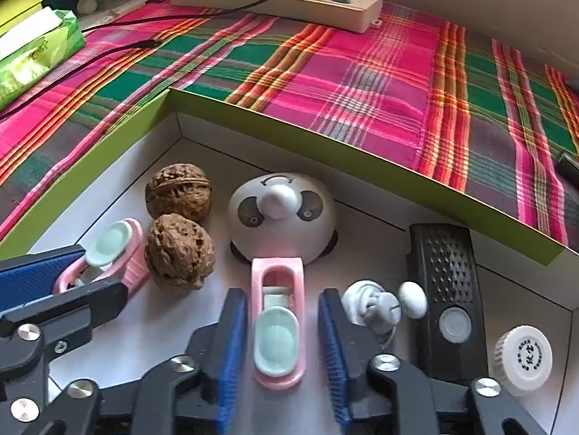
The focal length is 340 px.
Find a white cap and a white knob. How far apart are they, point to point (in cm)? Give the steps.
White cap: at (522, 360), depth ≈ 9.2 cm
White knob: at (280, 200), depth ≈ 12.9 cm
Difference in the image plane ≈ 10.7 cm
Depth difference = 12.9 - 9.2 = 3.7 cm
Total distance = √(difference in the image plane² + depth difference²) = √(10.7² + 3.7²) = 11.3 cm
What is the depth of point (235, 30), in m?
0.294
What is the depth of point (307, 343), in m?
0.120
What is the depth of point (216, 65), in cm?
24.6
